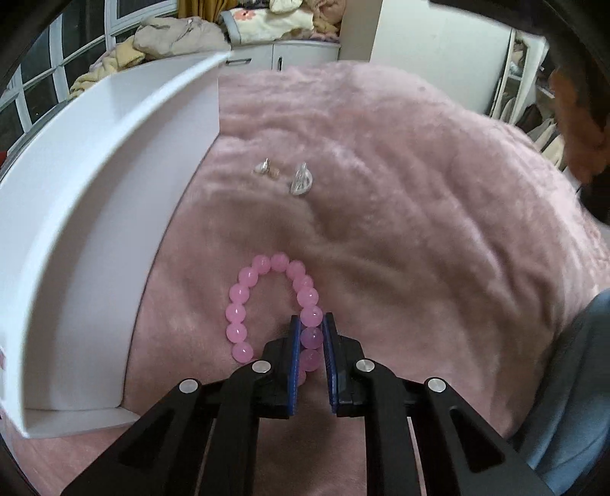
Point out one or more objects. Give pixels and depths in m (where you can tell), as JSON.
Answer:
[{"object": "pink fuzzy blanket", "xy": [419, 214], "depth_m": 0.198}, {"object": "white bin", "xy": [95, 214]}, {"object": "pink bead bracelet", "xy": [241, 300]}]

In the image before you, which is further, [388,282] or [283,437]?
[388,282]

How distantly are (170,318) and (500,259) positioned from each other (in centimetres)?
28.6

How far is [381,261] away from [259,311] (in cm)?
9.4

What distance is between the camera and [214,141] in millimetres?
222

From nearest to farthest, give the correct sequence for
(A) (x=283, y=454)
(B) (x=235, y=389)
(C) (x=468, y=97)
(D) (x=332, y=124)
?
(B) (x=235, y=389)
(A) (x=283, y=454)
(D) (x=332, y=124)
(C) (x=468, y=97)

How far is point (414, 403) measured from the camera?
0.06 meters

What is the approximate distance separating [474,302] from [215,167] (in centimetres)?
26.2

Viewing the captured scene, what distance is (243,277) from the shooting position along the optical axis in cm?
14.2

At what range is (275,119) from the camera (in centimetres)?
24.5

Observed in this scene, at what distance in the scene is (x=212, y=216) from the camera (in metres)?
0.17

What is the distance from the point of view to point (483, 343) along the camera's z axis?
0.453 feet

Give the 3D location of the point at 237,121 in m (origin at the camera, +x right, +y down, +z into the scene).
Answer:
(-0.084, -0.172, 0.237)

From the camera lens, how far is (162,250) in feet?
0.49

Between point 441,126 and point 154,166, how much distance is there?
0.33 m

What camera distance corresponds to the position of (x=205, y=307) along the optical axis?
5.17 inches

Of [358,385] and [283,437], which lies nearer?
[358,385]

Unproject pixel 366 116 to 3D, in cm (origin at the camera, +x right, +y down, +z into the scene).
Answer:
(7.9, -19.3, 25.9)
